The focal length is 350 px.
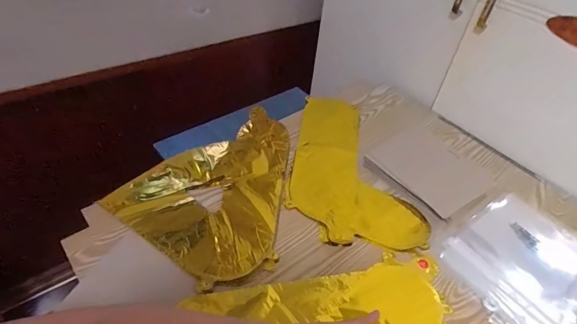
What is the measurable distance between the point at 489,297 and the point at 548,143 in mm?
547

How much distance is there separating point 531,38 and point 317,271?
2.161ft

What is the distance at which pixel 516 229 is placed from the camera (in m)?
0.624

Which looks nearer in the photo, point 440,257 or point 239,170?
point 440,257

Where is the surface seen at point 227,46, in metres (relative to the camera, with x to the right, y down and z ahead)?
(-0.199, -0.376, 1.151)

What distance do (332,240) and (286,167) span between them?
0.177 metres

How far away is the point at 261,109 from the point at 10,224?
763mm

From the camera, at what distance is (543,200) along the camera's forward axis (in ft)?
2.251

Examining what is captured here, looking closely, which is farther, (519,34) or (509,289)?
(519,34)

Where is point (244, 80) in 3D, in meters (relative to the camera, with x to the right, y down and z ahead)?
(-0.160, -0.300, 1.296)

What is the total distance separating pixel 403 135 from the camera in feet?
2.519

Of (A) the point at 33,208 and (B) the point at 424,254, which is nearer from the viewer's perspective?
(B) the point at 424,254

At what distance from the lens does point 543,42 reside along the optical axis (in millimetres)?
739

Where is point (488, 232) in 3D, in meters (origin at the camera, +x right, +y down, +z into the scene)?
(0.345, 0.122, 0.611)

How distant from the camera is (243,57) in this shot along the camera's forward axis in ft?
3.980

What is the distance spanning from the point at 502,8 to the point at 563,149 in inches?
16.18

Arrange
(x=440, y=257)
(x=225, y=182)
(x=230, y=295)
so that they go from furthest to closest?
(x=225, y=182) > (x=440, y=257) > (x=230, y=295)

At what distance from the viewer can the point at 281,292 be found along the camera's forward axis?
1.673 feet

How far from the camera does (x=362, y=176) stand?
0.690 metres

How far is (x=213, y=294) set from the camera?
49.9 centimetres

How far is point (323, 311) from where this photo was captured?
1.636 ft

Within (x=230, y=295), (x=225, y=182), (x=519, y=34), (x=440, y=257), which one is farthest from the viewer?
(x=519, y=34)

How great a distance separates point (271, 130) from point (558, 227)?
57.3cm
